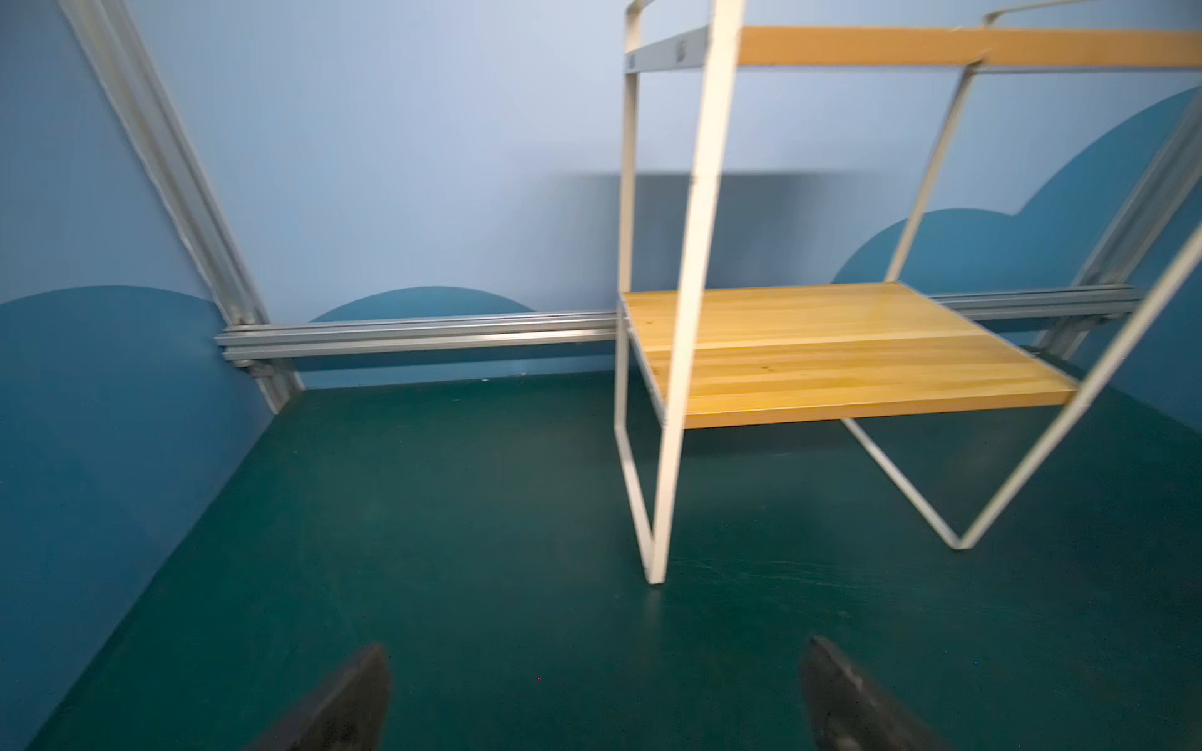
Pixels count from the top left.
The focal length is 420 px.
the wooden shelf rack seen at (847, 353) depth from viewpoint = 12.1 inches.
